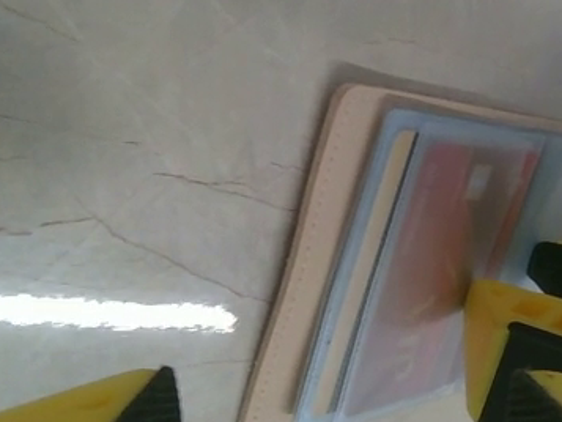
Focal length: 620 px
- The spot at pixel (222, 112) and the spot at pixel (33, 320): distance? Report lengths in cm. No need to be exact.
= 6
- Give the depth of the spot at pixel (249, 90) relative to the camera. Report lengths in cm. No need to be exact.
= 14
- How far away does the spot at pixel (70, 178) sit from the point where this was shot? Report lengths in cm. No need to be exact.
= 13
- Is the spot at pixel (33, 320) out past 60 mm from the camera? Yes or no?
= yes
